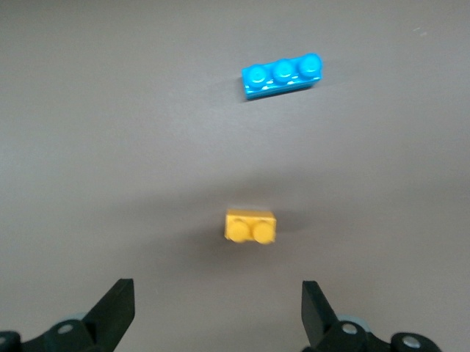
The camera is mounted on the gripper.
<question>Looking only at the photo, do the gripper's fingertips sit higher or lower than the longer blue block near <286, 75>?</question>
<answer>The gripper's fingertips are lower in the photo.</answer>
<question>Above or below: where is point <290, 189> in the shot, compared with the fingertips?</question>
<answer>Point <290, 189> appears above the fingertips in the shot.</answer>
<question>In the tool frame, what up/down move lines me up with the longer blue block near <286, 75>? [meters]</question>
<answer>For the arm to point straight at the longer blue block near <286, 75>, its up/down shift in gripper coordinates is 0.168 meters up.</answer>
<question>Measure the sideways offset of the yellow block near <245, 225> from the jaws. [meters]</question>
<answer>Around 0.020 meters right.</answer>
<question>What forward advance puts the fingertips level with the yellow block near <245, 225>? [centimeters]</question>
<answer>18.9 centimeters along the approach axis.</answer>
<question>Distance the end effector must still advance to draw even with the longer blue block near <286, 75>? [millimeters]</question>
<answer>The longer blue block near <286, 75> is 180 millimeters ahead.</answer>
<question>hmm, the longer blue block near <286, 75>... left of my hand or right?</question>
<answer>Confirmed: right.</answer>
